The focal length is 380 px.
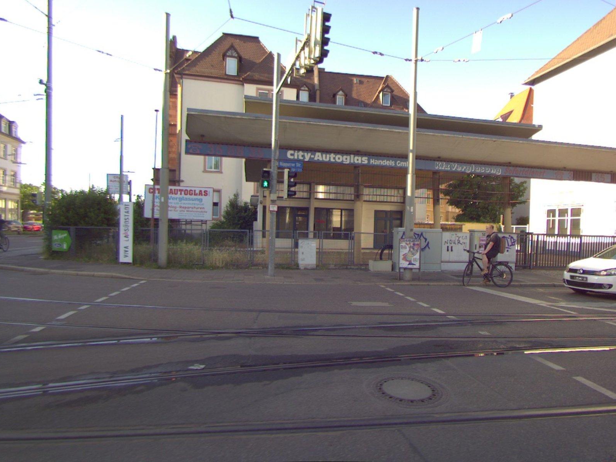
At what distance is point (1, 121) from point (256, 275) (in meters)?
66.9

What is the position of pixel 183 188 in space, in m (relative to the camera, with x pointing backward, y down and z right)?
(-24.77, -2.64, -7.89)

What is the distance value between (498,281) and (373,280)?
4.00m

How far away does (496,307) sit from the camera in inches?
276

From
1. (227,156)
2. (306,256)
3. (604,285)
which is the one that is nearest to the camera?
(604,285)

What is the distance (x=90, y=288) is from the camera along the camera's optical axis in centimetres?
818

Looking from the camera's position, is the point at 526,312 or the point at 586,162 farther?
the point at 586,162

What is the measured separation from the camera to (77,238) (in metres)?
15.4

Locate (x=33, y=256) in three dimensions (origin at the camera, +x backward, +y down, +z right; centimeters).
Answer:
(-1355, 83, -937)

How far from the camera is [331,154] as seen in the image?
14220 mm

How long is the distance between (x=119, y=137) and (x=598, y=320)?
85.5 ft

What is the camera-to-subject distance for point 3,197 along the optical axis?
59.6 meters

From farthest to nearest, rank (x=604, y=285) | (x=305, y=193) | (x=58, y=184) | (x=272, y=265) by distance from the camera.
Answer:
(x=305, y=193) → (x=58, y=184) → (x=272, y=265) → (x=604, y=285)

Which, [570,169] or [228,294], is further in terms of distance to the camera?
[570,169]

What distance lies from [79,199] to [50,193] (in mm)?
1158

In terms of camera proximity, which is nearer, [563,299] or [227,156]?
[563,299]

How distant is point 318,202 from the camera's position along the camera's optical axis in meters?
25.5

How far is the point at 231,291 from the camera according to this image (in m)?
8.07

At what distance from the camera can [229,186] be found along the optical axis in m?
32.4

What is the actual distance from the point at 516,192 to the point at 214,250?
3362cm

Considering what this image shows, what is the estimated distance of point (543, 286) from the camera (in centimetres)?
1024

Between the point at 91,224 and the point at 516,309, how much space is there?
1501cm

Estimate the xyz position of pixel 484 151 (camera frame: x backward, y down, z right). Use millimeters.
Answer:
(-14995, -3113, 7164)
